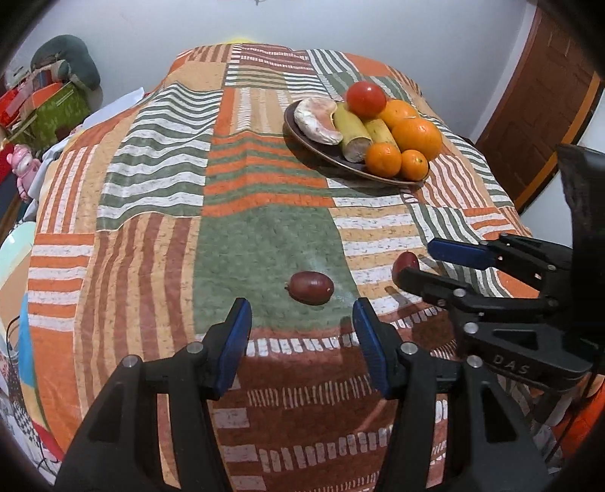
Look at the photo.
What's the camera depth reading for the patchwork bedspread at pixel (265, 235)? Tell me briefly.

Maybe 17.1 cm.

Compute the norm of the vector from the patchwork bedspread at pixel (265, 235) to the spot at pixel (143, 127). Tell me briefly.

Around 20.7 cm, point to point.

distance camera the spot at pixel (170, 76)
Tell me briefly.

Maybe 29.2 cm.

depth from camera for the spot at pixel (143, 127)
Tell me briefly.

Roughly 19.9 cm.

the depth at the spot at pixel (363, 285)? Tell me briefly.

Approximately 16.1 cm.

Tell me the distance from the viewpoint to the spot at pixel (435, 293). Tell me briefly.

11.9 cm or so.

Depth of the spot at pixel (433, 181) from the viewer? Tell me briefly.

26.3 cm or so.

